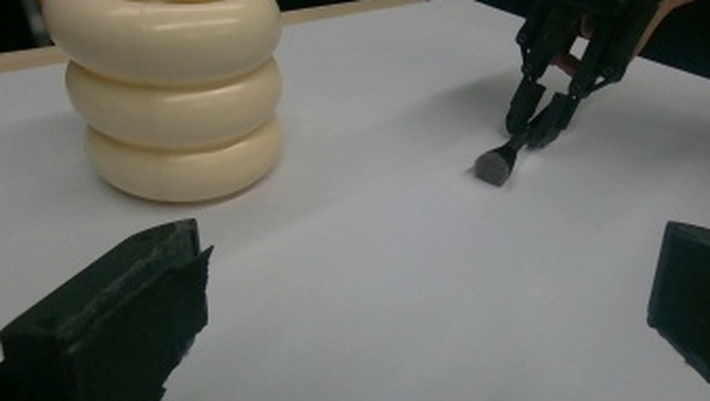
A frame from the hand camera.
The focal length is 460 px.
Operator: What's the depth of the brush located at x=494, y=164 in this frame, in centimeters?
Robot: Approximately 28.8cm.
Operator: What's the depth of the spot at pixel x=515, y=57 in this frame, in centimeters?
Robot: Approximately 48.5cm.
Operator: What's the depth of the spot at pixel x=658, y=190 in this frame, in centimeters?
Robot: Approximately 30.3cm.
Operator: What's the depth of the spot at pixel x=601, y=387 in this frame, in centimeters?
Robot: Approximately 18.2cm.
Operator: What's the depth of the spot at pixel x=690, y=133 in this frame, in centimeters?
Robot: Approximately 37.4cm.
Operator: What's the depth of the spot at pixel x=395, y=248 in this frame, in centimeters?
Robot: Approximately 23.8cm.
